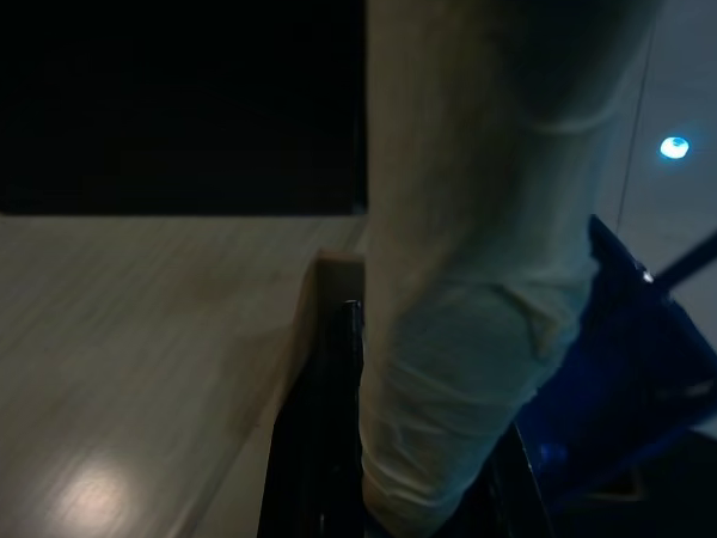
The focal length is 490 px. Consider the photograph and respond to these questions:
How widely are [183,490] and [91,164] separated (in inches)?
23.00

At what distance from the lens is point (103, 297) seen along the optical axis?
88.8 centimetres

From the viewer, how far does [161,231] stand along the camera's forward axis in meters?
0.979

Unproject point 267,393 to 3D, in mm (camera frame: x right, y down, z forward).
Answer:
(-152, 208, 804)

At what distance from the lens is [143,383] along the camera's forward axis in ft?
2.636

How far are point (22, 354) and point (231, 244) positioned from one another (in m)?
0.406

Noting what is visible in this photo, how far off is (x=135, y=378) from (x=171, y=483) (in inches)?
7.51

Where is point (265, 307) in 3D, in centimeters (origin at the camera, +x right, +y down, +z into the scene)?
(-17.0, 7.2, 89.3)

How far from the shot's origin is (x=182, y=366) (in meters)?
0.822

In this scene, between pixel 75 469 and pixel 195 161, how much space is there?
0.529 m

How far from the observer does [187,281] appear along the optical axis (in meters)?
0.916

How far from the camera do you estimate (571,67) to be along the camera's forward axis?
11.7 centimetres

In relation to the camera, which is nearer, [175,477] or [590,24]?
[590,24]

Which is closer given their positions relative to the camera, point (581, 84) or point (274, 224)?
point (581, 84)

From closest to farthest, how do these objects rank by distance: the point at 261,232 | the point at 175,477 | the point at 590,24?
the point at 590,24
the point at 175,477
the point at 261,232

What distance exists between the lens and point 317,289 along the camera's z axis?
2.614 feet

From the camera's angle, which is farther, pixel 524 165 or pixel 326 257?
pixel 326 257

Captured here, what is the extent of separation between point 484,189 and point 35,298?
0.993 m

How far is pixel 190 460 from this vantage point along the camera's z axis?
28.96 inches

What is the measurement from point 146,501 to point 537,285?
766 millimetres

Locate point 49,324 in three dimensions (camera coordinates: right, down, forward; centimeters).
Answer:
(-55.0, 9.9, 85.3)

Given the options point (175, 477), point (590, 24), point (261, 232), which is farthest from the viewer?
point (261, 232)

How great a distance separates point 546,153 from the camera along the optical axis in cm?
12.7
